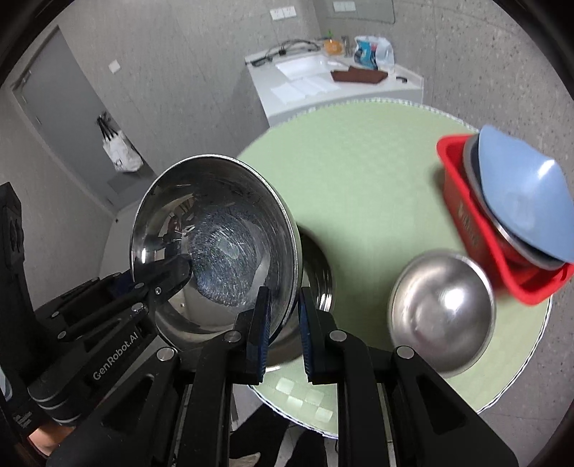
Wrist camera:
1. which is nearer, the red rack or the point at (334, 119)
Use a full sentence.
Comparing how far the red rack and the point at (334, 119) are from the camera, the nearer is the red rack.
